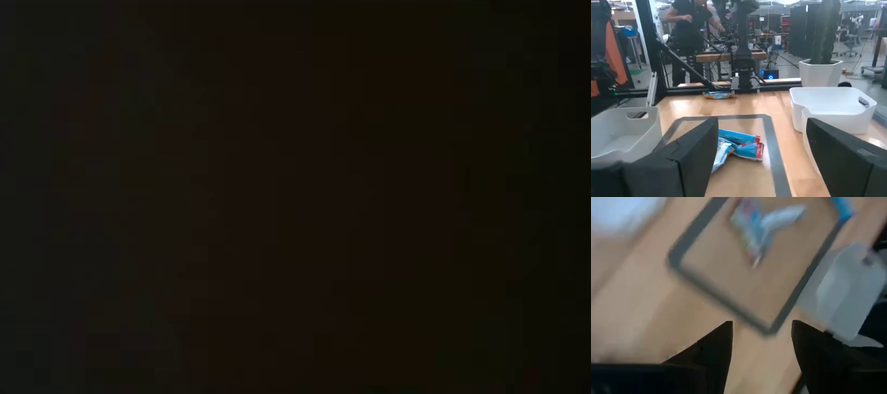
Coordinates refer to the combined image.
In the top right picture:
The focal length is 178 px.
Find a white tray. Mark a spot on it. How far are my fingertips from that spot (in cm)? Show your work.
Where the fingertips would meet: pixel (765, 127), depth: about 10.9 cm
White tray: pixel (831, 106), depth: about 54.7 cm
Forward = object depth - fingertip depth = 54.7 - 10.9 = 43.8 cm
Right of the fingertips: about 24.7 cm
Down from the fingertips: about 1.1 cm
Straight-line distance = sqrt(forward^2 + right^2 + down^2) = sqrt(43.8^2 + 24.7^2 + 1.1^2) = 50.3 cm
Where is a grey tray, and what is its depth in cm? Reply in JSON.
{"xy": [612, 131], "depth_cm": 45.4}
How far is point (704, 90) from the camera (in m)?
0.783
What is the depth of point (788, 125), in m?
0.502
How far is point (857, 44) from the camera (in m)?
4.553
